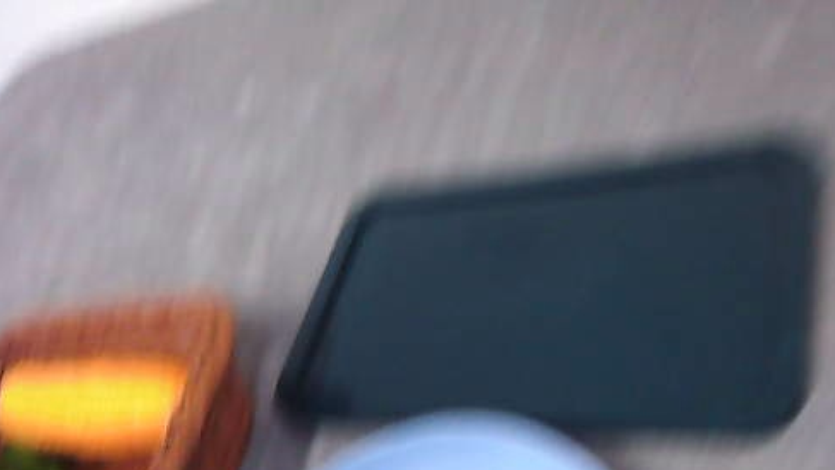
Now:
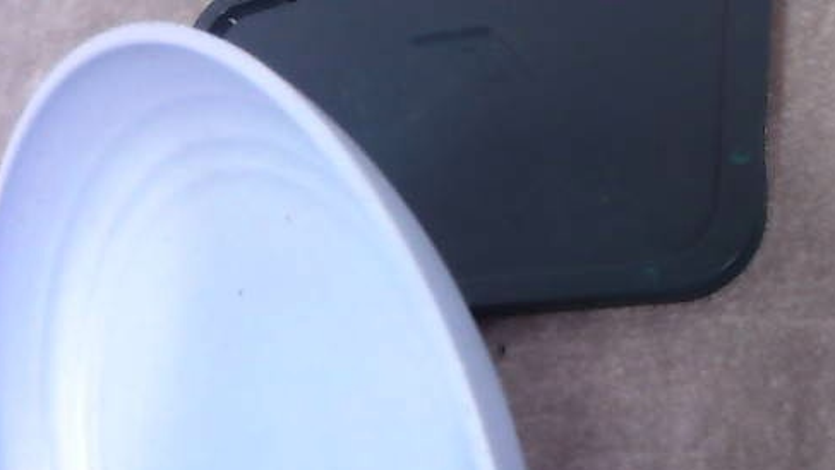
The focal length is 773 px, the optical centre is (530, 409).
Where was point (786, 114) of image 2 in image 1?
[827, 317]
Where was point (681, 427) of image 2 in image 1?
out of view
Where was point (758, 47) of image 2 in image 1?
[810, 268]
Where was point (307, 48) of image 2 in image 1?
[453, 225]
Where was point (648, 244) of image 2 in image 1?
[717, 395]
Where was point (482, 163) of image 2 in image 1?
[588, 323]
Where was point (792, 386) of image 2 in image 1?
out of view
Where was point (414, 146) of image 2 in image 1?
[533, 305]
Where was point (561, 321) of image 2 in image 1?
[641, 446]
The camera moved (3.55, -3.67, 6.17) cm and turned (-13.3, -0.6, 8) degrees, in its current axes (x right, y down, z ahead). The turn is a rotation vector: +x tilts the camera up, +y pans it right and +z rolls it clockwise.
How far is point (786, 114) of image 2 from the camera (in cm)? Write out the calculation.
Match in image 1: (827, 317)
Lens distortion: small
With the camera's turn undone = (827, 317) rotated by (13.3, 0.6, -8) degrees = (826, 81)
Shift in x = 826 − 786 = 40 px
Pixels from centre = 826 − 530 = 296 px
Depth = (focal length × move right − pixels from centre × move ahead) / shift = (773 × 3.55 − 296 × 6.17) / 40 = (2744.15 − 1826.32) / 40 = 917.83 / 40 = 22.9 cm
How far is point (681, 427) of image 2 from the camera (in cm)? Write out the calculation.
Match in image 1: out of view, so can't triangulate
Estimated depth ≈ 22.6 cm
